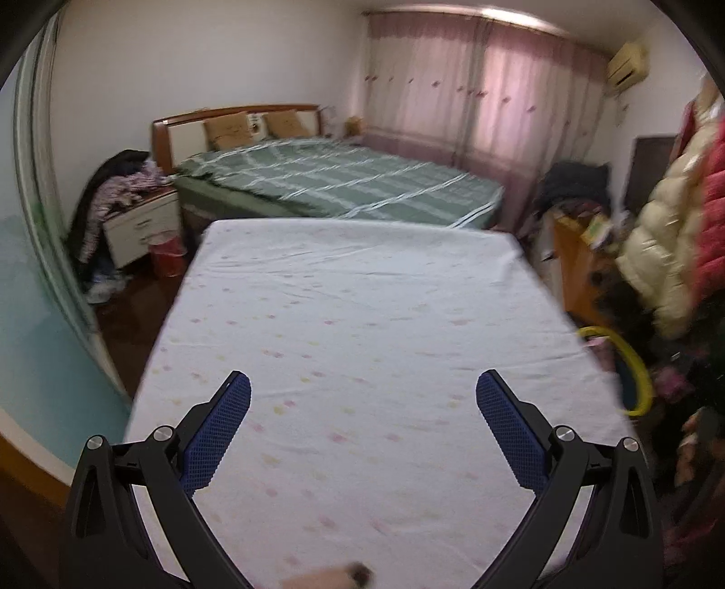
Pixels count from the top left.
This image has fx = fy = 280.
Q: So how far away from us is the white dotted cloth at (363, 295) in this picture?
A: around 37.1 cm
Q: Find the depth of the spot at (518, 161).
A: around 231.4 cm
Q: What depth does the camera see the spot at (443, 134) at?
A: around 261.3 cm
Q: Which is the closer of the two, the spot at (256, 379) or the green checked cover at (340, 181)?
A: the spot at (256, 379)
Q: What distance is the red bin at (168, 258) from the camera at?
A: around 147.2 cm
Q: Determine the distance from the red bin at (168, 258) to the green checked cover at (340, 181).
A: around 119.2 cm
